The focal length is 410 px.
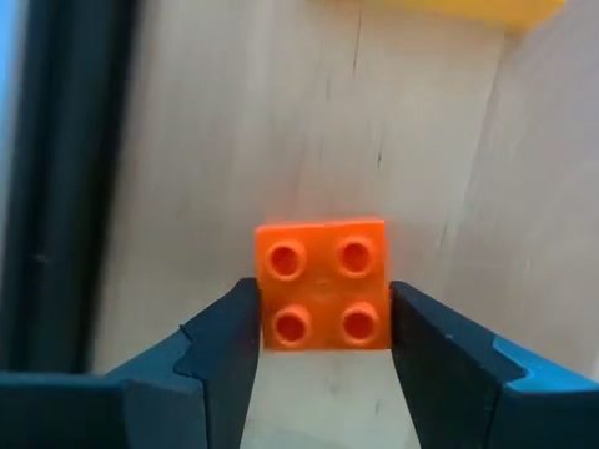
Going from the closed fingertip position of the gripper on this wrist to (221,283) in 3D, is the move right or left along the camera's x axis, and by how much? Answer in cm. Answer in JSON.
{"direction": "left", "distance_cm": 3.0}

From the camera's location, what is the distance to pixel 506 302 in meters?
0.12

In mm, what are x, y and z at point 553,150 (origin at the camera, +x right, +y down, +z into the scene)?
(70, -21, 114)

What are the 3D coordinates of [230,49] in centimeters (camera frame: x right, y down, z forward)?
(-2.0, -5.0, 11.5)

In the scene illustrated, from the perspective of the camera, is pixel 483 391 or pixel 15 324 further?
pixel 15 324

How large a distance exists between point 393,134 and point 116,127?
7.9 cm

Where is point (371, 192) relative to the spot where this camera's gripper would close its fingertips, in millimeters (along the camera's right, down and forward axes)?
(14, -29, 7)

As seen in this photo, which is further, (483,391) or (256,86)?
(256,86)

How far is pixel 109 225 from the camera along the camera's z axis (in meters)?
0.12

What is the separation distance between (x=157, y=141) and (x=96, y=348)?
0.219 ft

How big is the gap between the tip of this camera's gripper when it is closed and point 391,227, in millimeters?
29

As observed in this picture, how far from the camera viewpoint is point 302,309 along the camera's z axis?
0.10 metres

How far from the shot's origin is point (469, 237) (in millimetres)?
116

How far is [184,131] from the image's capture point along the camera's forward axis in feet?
0.39

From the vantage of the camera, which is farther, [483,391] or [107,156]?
[107,156]

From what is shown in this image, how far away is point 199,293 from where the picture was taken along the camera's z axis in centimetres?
12.1

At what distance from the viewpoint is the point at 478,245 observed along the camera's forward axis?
116mm

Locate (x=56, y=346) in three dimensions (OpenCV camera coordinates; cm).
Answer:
(-7.0, 3.5, 11.4)

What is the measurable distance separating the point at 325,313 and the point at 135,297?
0.06 metres

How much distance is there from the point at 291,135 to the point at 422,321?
6.3cm

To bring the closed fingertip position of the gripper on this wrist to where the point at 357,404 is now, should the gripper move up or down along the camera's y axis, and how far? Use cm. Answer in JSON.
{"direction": "down", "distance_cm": 3.4}

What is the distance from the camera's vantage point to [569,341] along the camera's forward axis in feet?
0.39

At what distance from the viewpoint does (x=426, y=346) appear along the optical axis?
0.264 ft

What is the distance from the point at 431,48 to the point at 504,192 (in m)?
0.04

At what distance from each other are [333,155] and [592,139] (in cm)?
7.1
